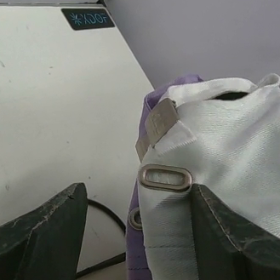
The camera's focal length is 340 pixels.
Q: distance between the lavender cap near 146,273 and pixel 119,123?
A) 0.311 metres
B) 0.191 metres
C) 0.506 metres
A)
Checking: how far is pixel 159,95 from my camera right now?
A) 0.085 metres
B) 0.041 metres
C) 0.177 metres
C)
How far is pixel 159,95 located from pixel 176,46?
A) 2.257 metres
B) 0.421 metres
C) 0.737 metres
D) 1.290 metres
B)
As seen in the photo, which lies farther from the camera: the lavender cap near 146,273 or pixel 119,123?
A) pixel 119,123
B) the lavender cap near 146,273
A)
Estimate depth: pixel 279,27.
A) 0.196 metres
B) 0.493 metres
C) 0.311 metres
B)
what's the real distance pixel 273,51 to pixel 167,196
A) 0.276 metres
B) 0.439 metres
B)
